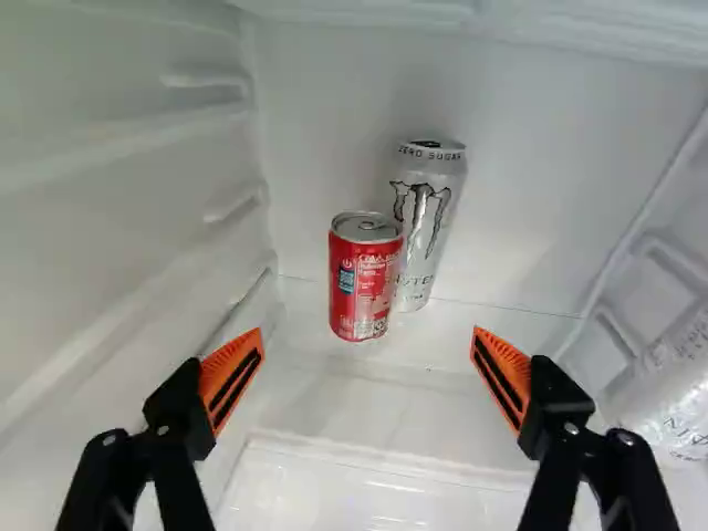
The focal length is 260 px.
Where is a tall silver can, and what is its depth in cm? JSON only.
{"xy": [426, 181], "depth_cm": 18.5}
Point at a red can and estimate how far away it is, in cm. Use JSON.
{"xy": [365, 238], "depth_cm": 18.0}
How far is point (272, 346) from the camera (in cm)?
36.4
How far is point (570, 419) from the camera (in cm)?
10.8
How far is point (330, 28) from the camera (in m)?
0.195
